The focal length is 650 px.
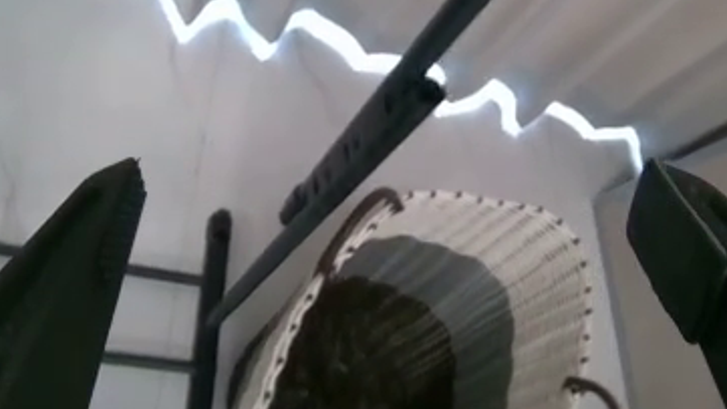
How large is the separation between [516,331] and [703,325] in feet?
2.616

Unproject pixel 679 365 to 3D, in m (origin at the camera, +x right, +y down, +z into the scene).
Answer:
(0.621, 0.316, 1.301)

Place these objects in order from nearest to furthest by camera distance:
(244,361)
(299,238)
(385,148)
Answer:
1. (385,148)
2. (299,238)
3. (244,361)

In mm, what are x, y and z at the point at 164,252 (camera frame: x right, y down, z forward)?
(-333, 80, 1079)

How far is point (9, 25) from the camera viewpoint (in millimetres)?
1109

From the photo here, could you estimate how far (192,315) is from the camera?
1.058 metres

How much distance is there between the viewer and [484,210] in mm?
849

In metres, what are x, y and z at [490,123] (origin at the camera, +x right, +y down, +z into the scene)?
(0.288, -0.185, 1.498)

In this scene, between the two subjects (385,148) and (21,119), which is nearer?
(385,148)

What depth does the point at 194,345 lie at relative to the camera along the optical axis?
103.4 centimetres

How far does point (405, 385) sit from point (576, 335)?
1.287 ft

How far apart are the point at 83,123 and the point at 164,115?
0.140 m

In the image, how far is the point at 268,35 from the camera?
4.259 ft

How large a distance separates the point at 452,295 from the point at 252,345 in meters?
0.323

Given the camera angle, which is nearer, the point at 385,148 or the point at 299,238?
the point at 385,148

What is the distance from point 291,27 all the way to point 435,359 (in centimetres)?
72.4

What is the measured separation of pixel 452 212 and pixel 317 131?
0.521 metres

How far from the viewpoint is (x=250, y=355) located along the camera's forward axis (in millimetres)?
952

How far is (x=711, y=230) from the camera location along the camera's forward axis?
0.527 ft

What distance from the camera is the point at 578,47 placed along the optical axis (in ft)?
4.338

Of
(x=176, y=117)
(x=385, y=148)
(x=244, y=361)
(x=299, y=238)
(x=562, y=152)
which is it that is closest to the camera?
(x=385, y=148)

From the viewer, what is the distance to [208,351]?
1021 millimetres
